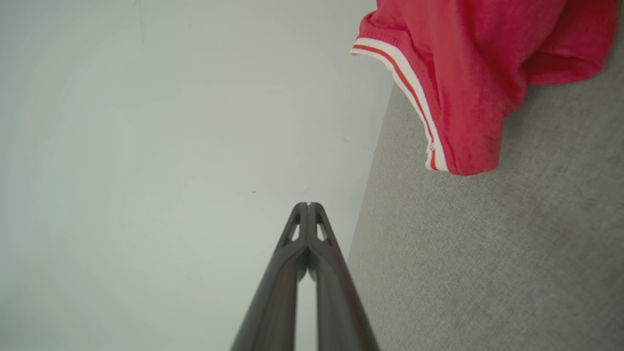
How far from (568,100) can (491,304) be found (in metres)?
0.129

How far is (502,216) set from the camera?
0.496 ft

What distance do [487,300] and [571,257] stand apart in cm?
6.3

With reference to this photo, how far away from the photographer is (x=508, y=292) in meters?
0.140

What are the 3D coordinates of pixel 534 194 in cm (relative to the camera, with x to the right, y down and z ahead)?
(12.7, 0.9, 13.2)

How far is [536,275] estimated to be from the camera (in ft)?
0.409

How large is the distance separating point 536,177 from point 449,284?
0.107m

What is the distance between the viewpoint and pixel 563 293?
111 mm

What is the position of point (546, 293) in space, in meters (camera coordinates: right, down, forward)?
(0.122, 0.060, 0.118)

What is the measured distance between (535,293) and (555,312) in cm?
1.2

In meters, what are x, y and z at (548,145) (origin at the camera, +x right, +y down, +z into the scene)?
(0.131, -0.018, 0.126)

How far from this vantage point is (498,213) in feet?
0.506

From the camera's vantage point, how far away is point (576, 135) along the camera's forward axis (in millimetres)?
112

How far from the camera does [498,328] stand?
0.471ft

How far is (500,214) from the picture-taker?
0.153 meters

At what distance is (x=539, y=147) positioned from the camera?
0.433 ft

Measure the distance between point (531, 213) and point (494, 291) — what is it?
57 mm
